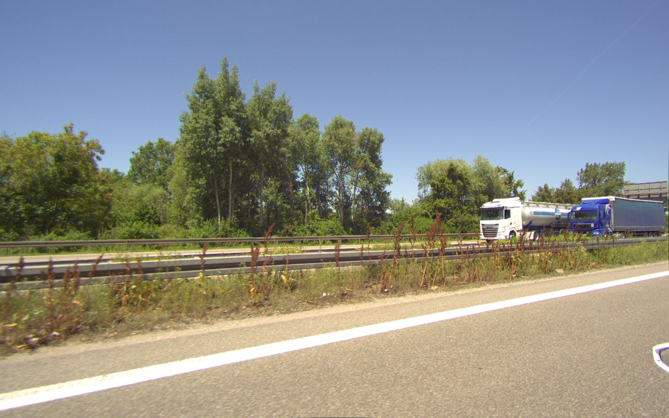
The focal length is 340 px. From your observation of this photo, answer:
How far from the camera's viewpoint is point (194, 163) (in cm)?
3029

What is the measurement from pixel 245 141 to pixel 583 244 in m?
23.6

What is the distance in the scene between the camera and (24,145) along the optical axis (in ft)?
69.9

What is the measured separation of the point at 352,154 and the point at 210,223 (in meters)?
14.5

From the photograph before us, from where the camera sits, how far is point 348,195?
42709mm

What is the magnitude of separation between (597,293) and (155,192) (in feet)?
181

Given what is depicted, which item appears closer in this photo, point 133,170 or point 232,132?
point 232,132

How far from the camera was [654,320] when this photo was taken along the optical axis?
16.6ft

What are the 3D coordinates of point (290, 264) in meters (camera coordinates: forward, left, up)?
(6.66, 0.90, -1.00)

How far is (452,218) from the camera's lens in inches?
1644

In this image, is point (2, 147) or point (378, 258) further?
point (2, 147)

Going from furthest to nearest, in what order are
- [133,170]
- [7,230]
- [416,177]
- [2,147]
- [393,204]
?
[133,170] → [416,177] → [393,204] → [2,147] → [7,230]

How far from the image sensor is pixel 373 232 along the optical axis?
3602 centimetres

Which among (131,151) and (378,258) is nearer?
(378,258)

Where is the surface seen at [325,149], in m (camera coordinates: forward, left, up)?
(32.93, 1.06, 5.72)

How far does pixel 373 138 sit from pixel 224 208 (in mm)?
15901

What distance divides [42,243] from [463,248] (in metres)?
23.0

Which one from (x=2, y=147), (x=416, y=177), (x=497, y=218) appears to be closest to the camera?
(x=2, y=147)

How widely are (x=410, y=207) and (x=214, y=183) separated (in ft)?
82.4

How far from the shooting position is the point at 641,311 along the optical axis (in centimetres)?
562

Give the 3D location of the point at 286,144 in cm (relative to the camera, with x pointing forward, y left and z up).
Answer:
(3370, 501, 633)

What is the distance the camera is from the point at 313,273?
256 inches

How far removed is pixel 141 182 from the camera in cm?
5616
